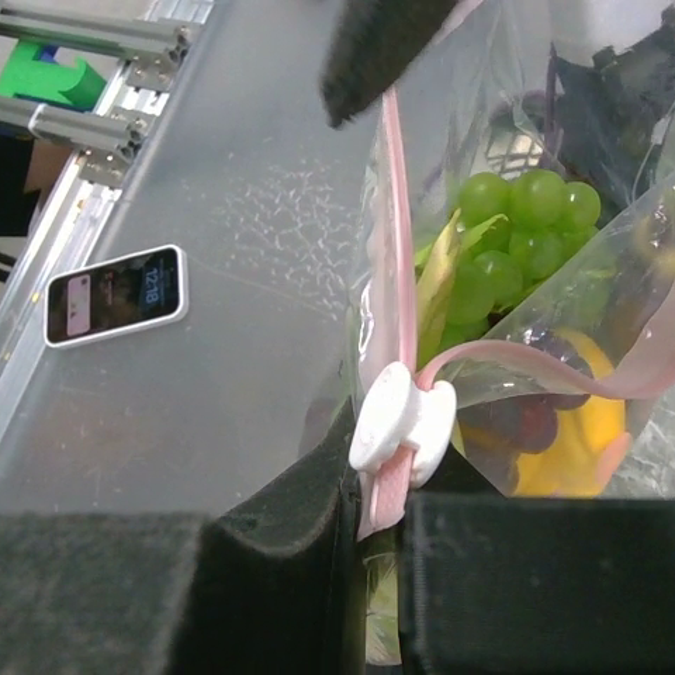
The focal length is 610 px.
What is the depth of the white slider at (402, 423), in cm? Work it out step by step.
Actual span ≈ 1.3 cm
Edge pixels: (361, 411), (449, 437)
Span in pixels = sqrt((449 - 361)^2 + (437 - 411)^2) = 92 px
Depth = focal length * actual span / span in pixels = 610 * 1.3 / 92 = 8.6 cm
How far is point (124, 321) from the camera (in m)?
0.579
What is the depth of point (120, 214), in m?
0.627
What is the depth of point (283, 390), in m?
0.529
